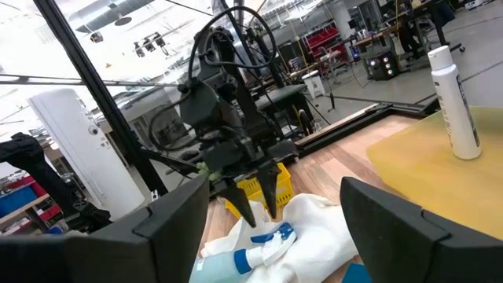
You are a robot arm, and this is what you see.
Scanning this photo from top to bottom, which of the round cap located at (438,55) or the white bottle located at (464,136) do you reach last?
the white bottle
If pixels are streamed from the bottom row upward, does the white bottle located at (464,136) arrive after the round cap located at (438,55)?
no
